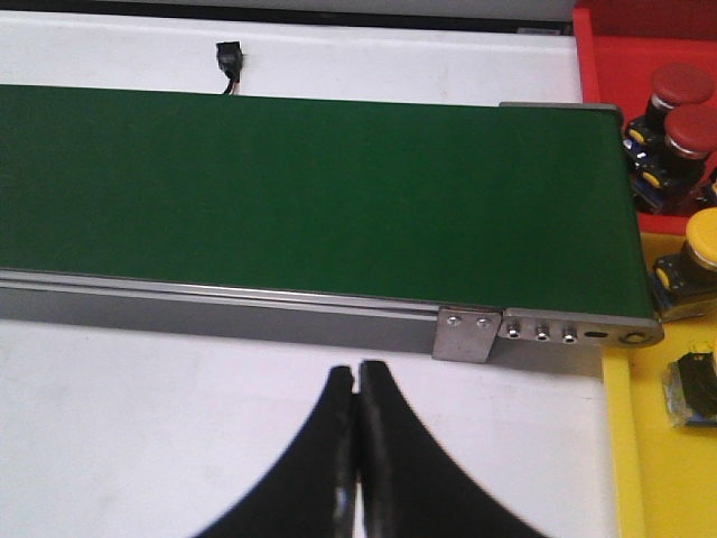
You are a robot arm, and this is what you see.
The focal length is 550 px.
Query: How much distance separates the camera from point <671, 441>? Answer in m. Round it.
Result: 0.31
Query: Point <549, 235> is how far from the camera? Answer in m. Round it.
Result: 0.31
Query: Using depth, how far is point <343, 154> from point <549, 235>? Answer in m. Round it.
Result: 0.13
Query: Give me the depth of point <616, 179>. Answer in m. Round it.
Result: 0.33
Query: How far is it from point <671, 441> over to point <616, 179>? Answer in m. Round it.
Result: 0.15
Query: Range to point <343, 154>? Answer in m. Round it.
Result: 0.35
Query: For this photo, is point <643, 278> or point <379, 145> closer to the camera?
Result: point <643, 278>
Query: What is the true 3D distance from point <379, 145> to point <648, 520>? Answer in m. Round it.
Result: 0.26
